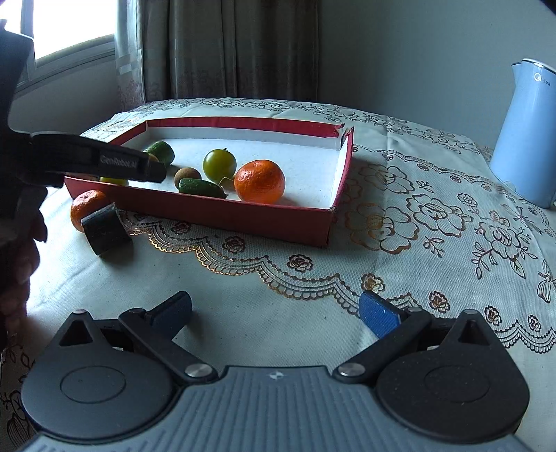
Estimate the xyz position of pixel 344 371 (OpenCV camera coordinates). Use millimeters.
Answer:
(17, 34, 55)

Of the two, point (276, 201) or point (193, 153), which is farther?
point (193, 153)

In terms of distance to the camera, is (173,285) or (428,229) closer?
(173,285)

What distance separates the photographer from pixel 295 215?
178mm

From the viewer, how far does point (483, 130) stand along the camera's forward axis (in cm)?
71.0

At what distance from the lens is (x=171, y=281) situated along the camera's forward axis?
169 millimetres

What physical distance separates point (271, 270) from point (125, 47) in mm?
932

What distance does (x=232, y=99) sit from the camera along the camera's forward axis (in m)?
0.600

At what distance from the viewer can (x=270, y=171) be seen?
0.698 ft

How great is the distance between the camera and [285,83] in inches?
42.96

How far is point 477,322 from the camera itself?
0.066m

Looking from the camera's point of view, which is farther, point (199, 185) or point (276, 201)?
point (276, 201)

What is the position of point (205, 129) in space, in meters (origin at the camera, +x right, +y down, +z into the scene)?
(-0.103, -0.150, 0.355)

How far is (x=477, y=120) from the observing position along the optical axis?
2.326ft

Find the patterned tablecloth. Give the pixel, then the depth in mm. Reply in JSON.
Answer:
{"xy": [434, 222], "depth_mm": 218}

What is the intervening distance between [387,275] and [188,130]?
13.35 inches

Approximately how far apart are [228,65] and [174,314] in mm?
970

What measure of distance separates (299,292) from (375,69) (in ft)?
3.770
